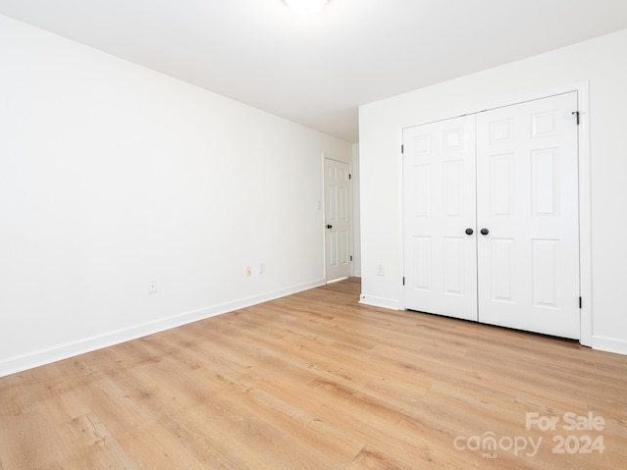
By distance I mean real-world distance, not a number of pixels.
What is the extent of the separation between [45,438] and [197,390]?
717 millimetres

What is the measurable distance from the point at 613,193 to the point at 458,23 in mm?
1780

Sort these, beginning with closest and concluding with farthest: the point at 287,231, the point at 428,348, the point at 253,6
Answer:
1. the point at 253,6
2. the point at 428,348
3. the point at 287,231

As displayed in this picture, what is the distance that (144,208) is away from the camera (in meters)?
2.77

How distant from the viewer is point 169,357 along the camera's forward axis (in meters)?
2.30

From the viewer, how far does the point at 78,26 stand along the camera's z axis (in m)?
2.18

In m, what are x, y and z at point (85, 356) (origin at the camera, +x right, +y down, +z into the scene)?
(-1.80, 0.96, 2.33)

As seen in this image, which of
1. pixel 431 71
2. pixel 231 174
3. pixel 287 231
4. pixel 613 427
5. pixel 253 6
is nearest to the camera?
pixel 613 427

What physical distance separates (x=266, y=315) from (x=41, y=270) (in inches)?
78.3

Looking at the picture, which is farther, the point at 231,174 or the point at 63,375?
the point at 231,174

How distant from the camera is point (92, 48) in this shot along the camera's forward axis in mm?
2442

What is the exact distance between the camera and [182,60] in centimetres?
265

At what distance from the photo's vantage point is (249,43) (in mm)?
2411

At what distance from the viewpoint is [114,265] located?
8.44 ft

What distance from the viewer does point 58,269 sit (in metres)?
2.28

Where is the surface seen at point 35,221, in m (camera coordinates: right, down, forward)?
(-2.06, -0.10, 2.18)

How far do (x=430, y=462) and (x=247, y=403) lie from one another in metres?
0.99

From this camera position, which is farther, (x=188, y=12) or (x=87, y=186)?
(x=87, y=186)

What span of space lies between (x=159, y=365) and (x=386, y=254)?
2.56 m

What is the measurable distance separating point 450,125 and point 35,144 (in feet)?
11.9

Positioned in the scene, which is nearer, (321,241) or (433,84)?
(433,84)

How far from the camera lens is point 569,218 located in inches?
97.5

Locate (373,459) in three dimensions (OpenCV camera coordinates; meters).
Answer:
(0.26, 0.98, 1.29)
